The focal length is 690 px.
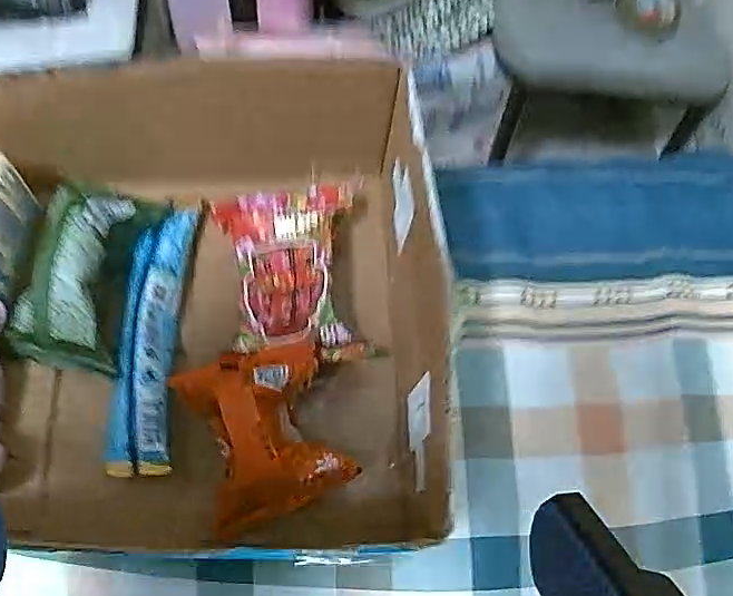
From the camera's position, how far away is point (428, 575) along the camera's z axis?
0.34m

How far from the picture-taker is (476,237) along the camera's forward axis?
435 millimetres

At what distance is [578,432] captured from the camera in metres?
0.38

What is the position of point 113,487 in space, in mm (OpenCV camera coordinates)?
(-137, 105, 350)

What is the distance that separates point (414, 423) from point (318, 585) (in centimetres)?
9.9

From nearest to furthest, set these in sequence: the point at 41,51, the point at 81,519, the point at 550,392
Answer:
1. the point at 81,519
2. the point at 550,392
3. the point at 41,51

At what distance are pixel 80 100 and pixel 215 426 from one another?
20.1cm

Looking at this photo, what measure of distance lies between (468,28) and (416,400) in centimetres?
79.8

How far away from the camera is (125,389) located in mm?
360

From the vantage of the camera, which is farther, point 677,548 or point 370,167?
point 370,167

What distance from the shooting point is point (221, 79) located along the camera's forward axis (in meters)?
0.36

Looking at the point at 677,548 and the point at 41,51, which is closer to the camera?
the point at 677,548

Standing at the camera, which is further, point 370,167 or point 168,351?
point 370,167

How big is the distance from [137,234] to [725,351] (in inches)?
14.92

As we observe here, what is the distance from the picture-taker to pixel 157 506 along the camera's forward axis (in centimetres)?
34.7

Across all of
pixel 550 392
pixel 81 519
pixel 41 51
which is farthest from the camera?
pixel 41 51

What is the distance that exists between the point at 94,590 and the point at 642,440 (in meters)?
0.32

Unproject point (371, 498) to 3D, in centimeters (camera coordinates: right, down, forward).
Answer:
(0.4, 10.6, 35.7)

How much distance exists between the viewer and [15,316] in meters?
0.36

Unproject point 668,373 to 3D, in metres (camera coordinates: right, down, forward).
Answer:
(0.190, 0.046, 0.399)

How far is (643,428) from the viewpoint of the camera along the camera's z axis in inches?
15.13

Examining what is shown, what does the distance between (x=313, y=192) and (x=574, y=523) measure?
1.056ft

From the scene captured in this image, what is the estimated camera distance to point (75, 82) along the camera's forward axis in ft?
1.15
